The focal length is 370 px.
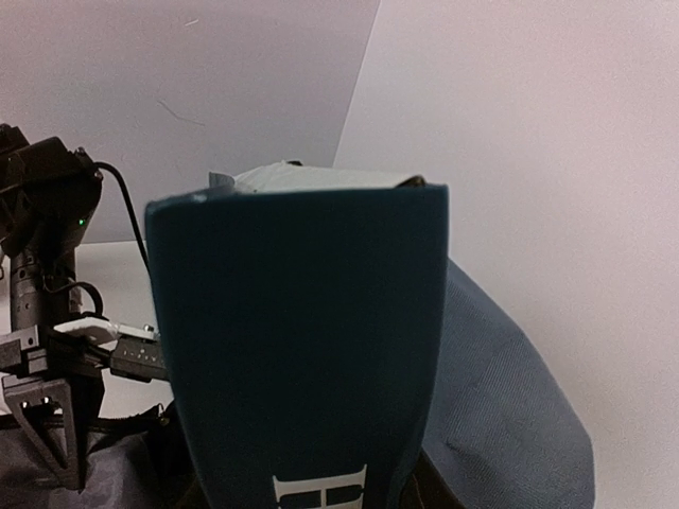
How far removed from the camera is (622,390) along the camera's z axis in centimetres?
32.1

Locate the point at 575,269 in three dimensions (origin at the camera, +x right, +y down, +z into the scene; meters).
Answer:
(0.302, 0.018, 0.385)

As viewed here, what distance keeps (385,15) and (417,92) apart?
22.2 centimetres

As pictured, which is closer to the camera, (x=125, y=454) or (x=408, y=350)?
(x=408, y=350)

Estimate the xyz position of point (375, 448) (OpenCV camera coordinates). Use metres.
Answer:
(0.008, 0.035, 0.060)

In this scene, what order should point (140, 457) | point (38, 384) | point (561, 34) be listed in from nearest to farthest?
point (38, 384) < point (140, 457) < point (561, 34)

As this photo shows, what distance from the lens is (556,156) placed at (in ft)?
1.296

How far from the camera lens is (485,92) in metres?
0.480

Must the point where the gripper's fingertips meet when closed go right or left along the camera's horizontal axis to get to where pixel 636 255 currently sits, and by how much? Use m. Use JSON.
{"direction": "right", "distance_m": 0.340}

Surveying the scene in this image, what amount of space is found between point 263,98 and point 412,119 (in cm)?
30.8

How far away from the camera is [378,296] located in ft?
0.175

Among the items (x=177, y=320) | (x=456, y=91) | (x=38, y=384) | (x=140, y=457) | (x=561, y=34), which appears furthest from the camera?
(x=456, y=91)

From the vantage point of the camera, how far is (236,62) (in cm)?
62.8

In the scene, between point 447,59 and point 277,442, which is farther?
point 447,59

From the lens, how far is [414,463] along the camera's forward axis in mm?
67

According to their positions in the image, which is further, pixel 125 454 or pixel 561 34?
pixel 561 34

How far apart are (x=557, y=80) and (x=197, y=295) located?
0.507 meters

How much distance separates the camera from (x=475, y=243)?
524 millimetres

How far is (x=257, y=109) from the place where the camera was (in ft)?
2.329

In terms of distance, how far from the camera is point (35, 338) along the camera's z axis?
0.162 metres

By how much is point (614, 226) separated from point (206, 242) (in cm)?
45.1

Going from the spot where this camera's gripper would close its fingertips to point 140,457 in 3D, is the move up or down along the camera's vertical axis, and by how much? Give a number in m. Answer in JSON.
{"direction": "down", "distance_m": 0.088}

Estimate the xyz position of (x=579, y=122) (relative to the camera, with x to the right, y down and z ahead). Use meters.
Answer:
(0.305, -0.164, 0.359)

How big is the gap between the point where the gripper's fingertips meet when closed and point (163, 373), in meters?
0.147

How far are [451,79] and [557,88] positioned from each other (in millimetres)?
197

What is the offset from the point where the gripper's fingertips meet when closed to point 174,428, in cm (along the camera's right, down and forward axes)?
(-11.6, 7.5, 13.4)

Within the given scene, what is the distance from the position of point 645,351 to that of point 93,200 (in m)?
0.538
